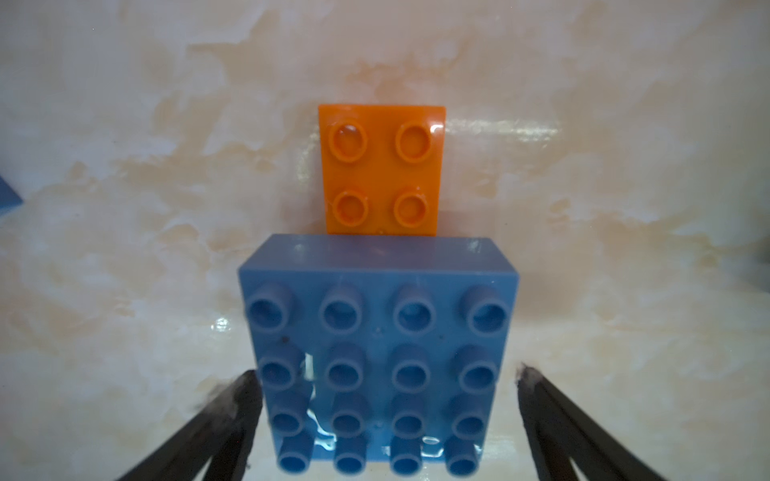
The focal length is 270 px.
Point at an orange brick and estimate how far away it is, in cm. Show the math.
Location: (381, 170)
Edges: (322, 168), (441, 171)
Span in the image = √((441 − 322)² + (171 − 168)²) = 119 px
True span ≈ 3.3 cm
Distance = focal length × true span ÷ span in the image = 270 × 3.3 ÷ 119 = 7.5 cm
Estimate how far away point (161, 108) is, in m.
0.09
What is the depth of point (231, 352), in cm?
11.8
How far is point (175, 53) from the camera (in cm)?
8.0
